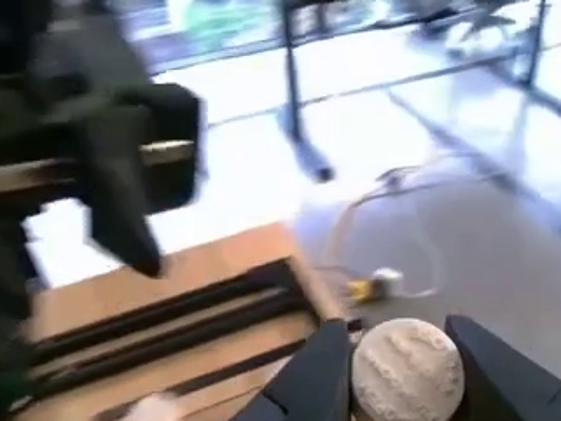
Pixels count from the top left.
Relative to the camera, the surface at (457, 84) sits at a depth of 3.21 m.
With the surface at (441, 137) set to zero depth, the surface at (504, 81) sits at 0.46 m.
From where the picture was taken, the surface at (359, 238) is about 2.16 m away.
The surface at (98, 282) appears at a camera distance of 0.77 m.
The range from the camera to the surface at (430, 4) is 3.72 m.
